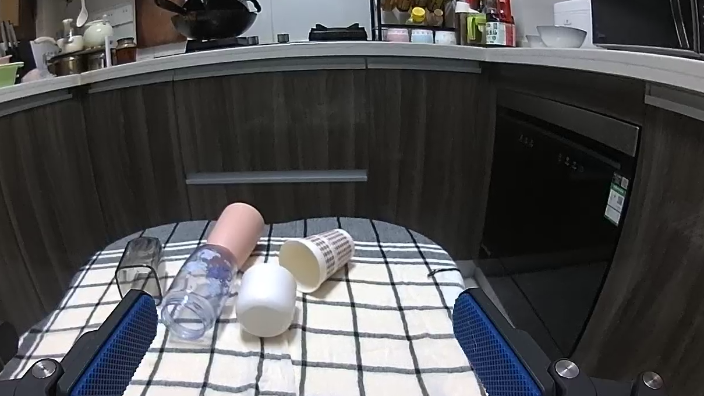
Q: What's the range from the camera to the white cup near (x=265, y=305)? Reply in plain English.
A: From the lens, the white cup near (x=265, y=305) is about 359 mm away.
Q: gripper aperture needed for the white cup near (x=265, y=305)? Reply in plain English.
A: The width of the white cup near (x=265, y=305) is 64 mm.
